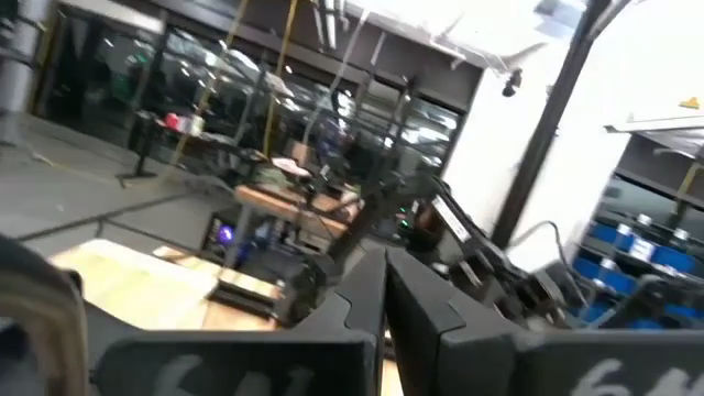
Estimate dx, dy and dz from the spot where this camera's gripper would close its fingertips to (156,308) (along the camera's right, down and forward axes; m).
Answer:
(-0.264, 0.119, 0.344)

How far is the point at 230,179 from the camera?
4.801m

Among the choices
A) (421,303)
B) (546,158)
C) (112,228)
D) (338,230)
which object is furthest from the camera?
(112,228)

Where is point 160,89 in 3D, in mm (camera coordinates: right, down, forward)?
(-2574, -1482, 4686)

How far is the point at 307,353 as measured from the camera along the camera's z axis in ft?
0.114

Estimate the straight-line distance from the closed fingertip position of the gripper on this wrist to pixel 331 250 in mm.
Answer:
720

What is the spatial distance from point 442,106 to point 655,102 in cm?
230.3

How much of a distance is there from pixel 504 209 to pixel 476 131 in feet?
13.819

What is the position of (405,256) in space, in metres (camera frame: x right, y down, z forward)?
(0.014, 0.015, 0.095)

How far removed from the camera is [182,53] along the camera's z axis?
15.175 ft

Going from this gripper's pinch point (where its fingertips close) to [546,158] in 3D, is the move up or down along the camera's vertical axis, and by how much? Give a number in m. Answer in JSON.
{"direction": "up", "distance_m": 0.112}

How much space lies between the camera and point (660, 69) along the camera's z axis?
10.339ft

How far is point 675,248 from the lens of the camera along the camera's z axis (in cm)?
418.5

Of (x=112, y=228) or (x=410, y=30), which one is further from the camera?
(x=410, y=30)

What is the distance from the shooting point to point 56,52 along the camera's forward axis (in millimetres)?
4590

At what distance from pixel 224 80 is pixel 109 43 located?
1539 mm

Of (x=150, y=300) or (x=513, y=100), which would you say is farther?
(x=513, y=100)

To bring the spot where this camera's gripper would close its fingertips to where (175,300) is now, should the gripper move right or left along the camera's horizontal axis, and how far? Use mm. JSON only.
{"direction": "left", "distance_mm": 255}

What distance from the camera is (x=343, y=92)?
4787 mm

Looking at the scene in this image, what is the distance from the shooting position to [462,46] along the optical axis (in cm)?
425.8

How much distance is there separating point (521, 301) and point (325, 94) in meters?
4.559

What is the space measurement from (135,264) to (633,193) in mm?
5294

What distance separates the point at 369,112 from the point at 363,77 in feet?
1.579

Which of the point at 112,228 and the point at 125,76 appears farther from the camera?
the point at 125,76

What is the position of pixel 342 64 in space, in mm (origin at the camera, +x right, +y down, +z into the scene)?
(-155, -1834, 4758)

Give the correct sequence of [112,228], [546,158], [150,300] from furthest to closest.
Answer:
[112,228], [546,158], [150,300]

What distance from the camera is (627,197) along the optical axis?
4302 millimetres
